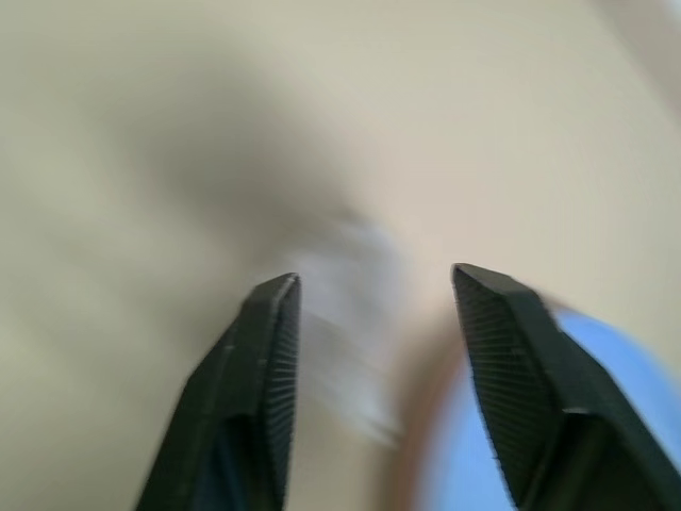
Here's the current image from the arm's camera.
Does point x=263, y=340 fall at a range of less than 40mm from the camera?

No

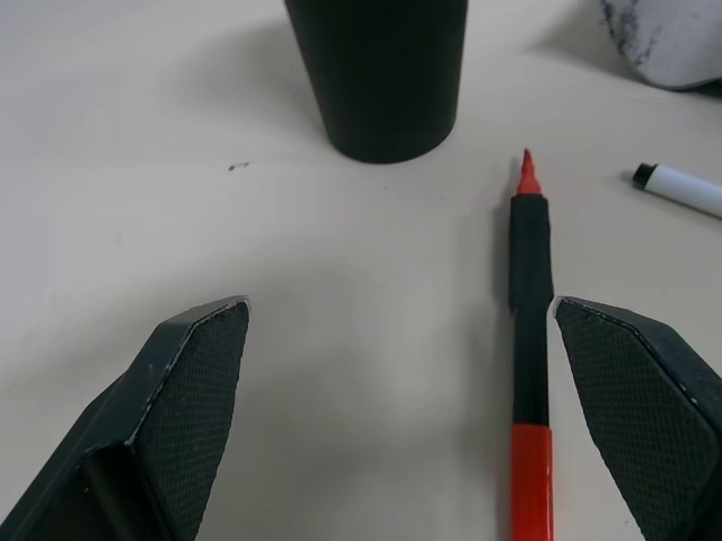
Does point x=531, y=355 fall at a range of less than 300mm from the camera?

Yes

